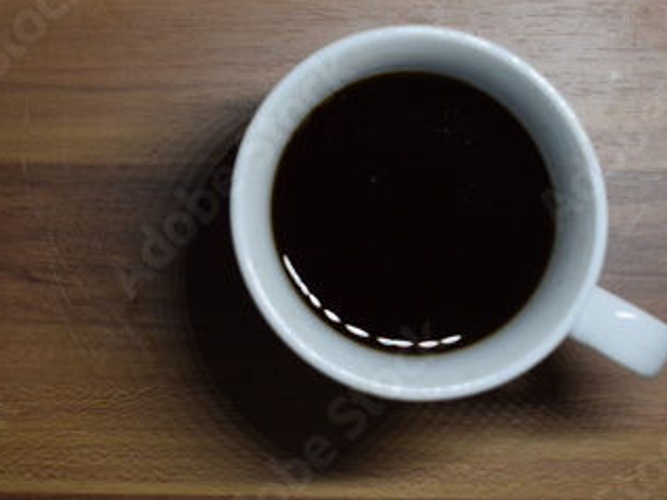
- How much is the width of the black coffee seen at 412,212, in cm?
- 7 cm
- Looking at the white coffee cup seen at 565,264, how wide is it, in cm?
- 8 cm
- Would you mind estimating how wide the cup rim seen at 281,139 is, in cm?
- 9 cm
